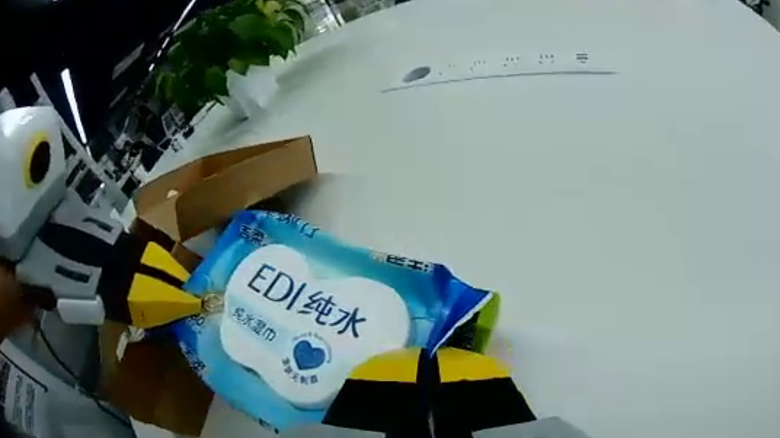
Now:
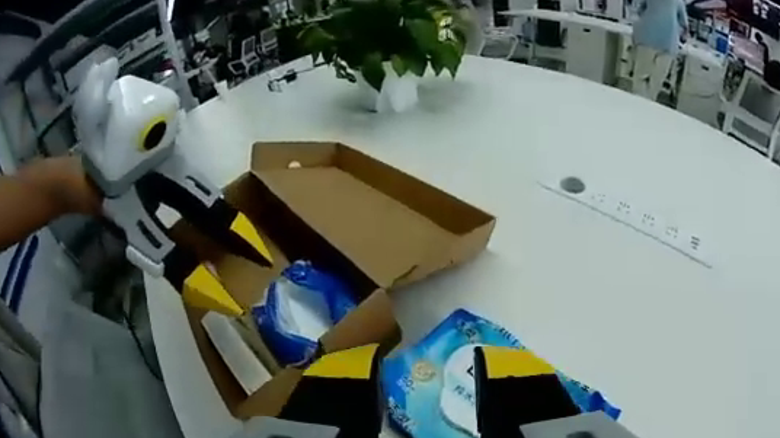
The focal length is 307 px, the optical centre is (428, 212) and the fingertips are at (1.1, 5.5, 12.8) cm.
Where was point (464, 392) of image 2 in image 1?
[244, 314]
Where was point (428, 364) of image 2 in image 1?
[217, 293]
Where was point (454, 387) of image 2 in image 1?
[234, 311]
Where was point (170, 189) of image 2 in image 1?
[75, 234]
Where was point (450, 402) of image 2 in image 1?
[228, 330]
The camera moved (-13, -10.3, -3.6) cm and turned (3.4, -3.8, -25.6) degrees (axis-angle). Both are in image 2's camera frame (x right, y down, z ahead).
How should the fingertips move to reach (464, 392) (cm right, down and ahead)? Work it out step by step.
Same point in image 1: (244, 314)
Lens distortion: too large to triangulate
Depth by eye: about 19.3 cm
Right of the camera: about 2.7 cm
Down from the camera: about 12.9 cm
Offset = (right, down, depth) - fingertips = (2.7, 12.9, 19.3) - (1.1, 5.5, 12.8) = (1.6, 7.4, 6.5) cm
Between the fingers? no
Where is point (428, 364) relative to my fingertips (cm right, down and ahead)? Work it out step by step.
Same point in image 1: (217, 293)
Lens distortion: too large to triangulate
Depth by eye: about 21.6 cm
Right of the camera: about 0.0 cm
Down from the camera: about 11.7 cm
Offset = (right, down, depth) - fingertips = (0.0, 11.7, 21.6) - (1.1, 5.5, 12.8) = (-1.1, 6.2, 8.8) cm
Between the fingers? no
